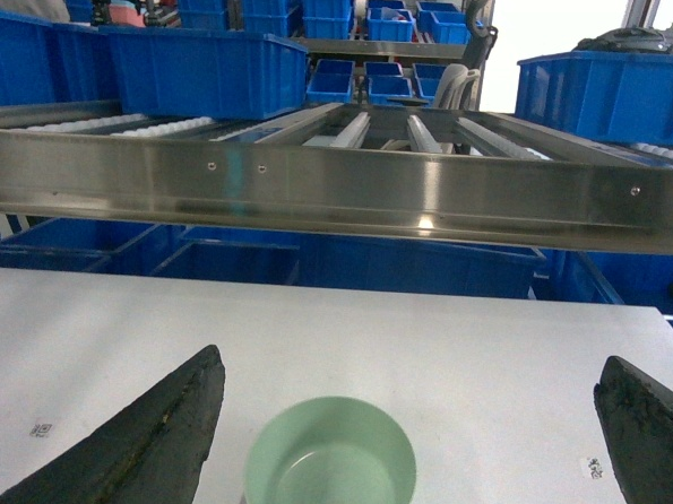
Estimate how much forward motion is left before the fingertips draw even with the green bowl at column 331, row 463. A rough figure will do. 0.16m
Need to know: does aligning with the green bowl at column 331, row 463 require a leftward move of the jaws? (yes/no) yes
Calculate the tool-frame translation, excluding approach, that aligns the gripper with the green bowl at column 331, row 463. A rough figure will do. 0.04m to the left, then 0.25m down
